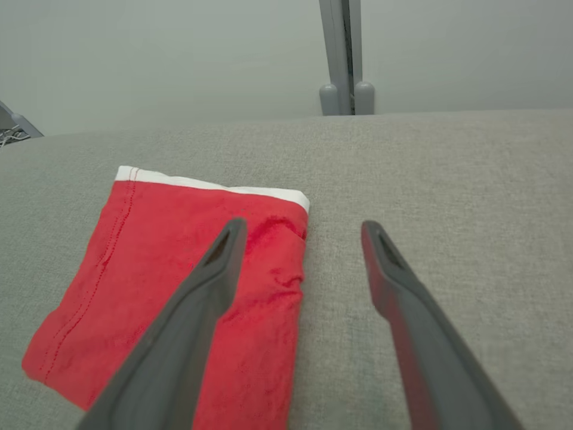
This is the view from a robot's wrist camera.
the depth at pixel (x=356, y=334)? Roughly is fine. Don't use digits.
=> eighteen centimetres
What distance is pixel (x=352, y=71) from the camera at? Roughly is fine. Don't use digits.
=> fifty-five centimetres
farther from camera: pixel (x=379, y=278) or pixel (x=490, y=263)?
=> pixel (x=490, y=263)
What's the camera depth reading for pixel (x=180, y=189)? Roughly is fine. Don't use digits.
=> twenty-one centimetres
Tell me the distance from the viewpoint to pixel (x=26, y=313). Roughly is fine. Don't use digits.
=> twenty-five centimetres
